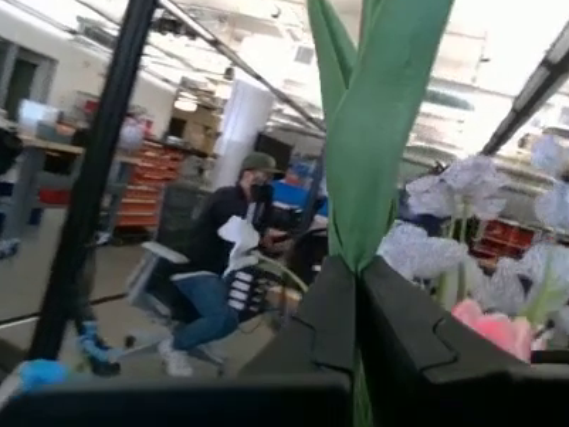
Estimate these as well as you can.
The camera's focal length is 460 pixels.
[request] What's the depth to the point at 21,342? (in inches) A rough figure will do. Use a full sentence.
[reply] The point at 21,342 sits 101 inches from the camera.
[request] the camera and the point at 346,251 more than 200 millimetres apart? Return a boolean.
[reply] False
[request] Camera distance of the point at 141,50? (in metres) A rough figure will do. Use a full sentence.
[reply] Looking through the camera, the point at 141,50 is about 0.66 metres away.
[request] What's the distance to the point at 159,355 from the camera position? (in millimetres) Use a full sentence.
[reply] The point at 159,355 is at a depth of 2698 millimetres.
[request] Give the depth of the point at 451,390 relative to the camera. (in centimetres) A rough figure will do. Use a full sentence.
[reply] The estimated depth of the point at 451,390 from the camera is 5 centimetres.
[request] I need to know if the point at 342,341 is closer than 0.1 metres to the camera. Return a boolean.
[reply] True
